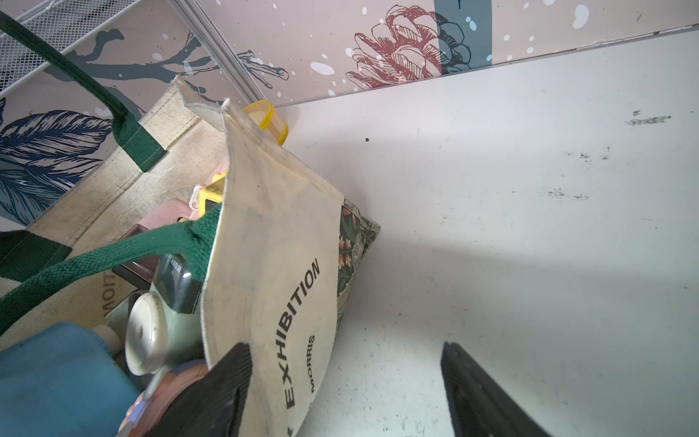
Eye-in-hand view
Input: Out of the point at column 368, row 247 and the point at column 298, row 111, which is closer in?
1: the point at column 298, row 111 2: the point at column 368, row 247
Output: 2
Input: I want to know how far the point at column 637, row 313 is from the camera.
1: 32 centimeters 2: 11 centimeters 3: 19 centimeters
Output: 3
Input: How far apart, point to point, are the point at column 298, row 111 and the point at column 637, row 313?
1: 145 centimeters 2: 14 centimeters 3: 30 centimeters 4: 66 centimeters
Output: 4
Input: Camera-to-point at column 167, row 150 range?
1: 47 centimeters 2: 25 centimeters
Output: 2
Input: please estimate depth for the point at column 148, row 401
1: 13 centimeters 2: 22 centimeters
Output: 1
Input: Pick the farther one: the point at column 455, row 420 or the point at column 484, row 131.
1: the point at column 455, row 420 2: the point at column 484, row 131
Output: 2
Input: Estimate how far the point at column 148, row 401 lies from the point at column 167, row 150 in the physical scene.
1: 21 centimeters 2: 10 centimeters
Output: 1
